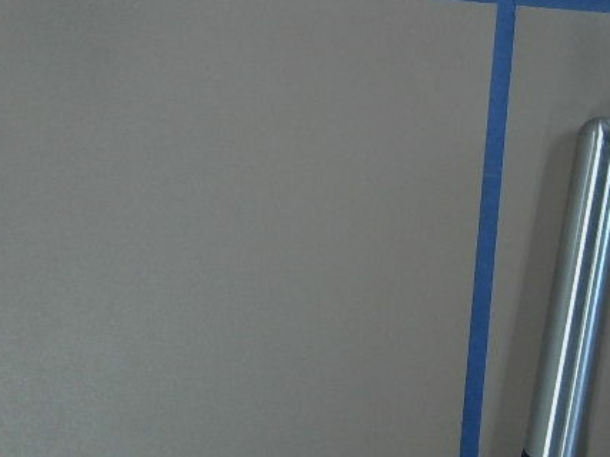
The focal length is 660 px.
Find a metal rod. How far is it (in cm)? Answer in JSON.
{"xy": [577, 274], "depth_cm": 33.9}
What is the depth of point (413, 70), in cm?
33.9
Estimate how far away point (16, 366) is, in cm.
34.0
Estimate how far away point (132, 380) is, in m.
0.342
